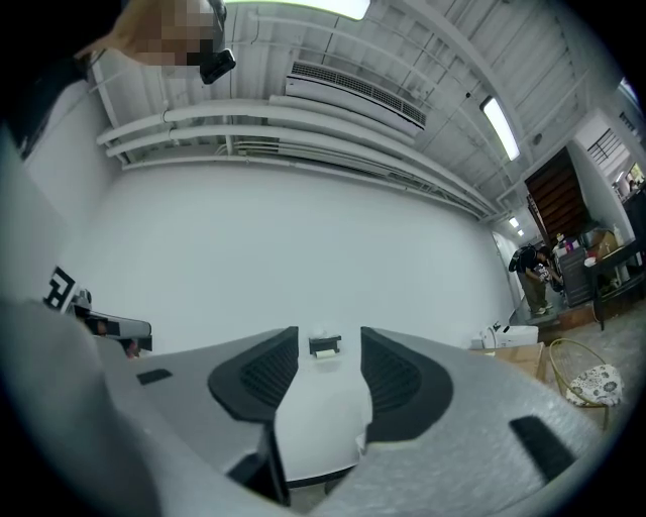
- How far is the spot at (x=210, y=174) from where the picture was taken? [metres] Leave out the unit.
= 1.091
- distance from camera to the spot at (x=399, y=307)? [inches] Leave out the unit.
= 41.9
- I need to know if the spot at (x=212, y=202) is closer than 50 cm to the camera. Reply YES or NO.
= NO
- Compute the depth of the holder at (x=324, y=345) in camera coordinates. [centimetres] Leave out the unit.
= 77.0
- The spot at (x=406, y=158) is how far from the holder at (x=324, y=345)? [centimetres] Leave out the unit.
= 186.9
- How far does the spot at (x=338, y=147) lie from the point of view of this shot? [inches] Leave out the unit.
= 46.1
